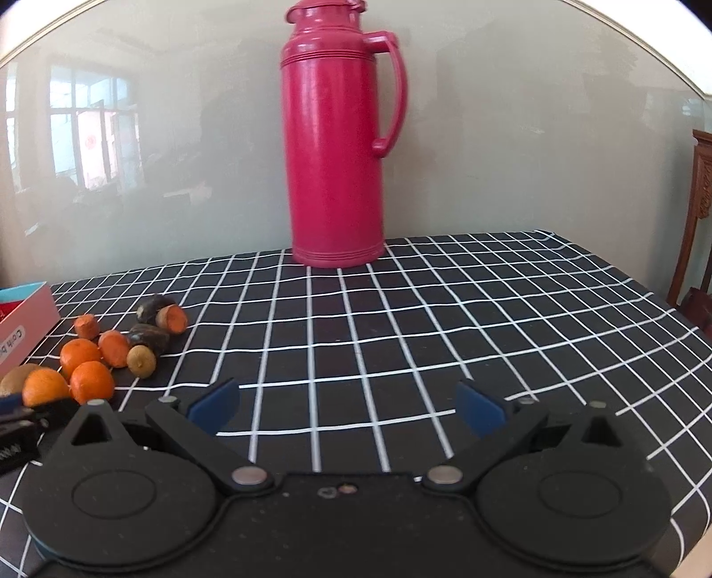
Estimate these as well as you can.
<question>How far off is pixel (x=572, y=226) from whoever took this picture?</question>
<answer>About 0.579 m</answer>
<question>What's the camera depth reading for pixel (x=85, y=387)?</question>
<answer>About 0.186 m</answer>
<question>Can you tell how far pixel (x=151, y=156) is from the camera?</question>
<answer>About 0.433 m</answer>
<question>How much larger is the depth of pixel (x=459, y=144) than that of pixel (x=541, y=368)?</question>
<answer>About 0.259 m</answer>
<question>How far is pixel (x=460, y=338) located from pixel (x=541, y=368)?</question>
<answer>About 0.077 m</answer>
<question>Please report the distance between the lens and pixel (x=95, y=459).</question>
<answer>About 0.049 m</answer>
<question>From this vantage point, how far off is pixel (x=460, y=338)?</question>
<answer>About 0.279 m</answer>
